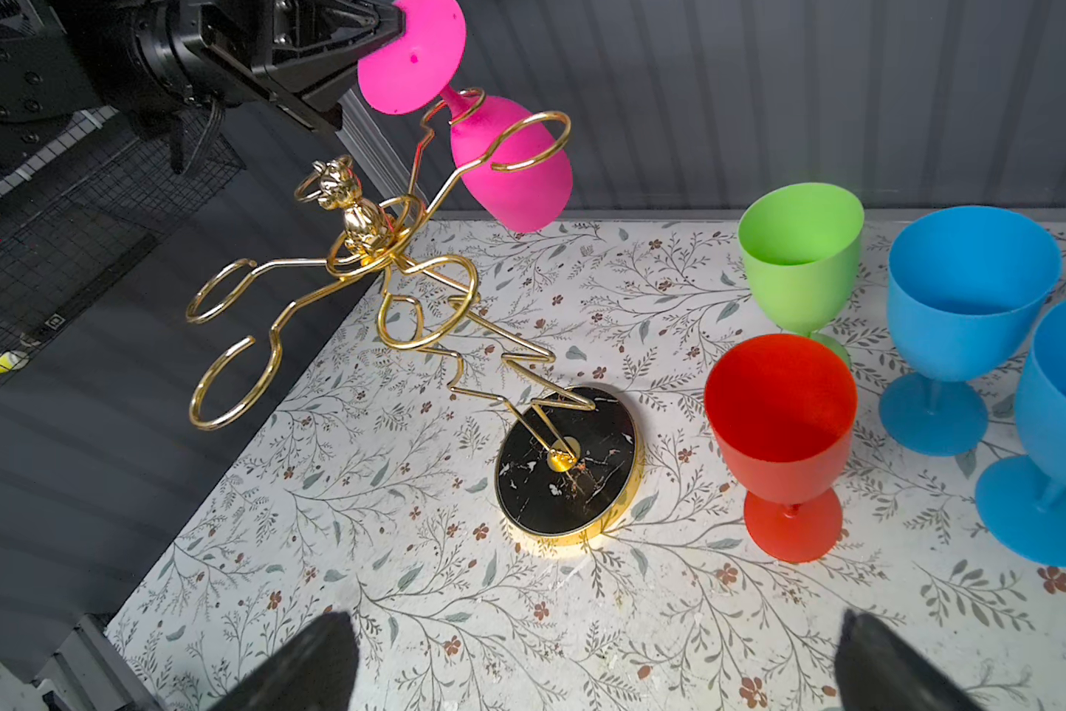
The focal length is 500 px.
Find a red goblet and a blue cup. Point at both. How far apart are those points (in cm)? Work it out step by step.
Red goblet: pixel (782, 395), depth ≈ 33.2 cm
Blue cup: pixel (974, 260), depth ≈ 32.2 cm
Difference across the image ≈ 14.7 cm
Depth difference = 33.2 − 32.2 = 1.0 cm
Straight-line distance = √(difference across the image² + depth difference²) = √(14.7² + 1.0²) = 14.7 cm
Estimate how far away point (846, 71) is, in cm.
48.6
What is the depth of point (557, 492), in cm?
47.2
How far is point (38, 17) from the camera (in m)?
0.272
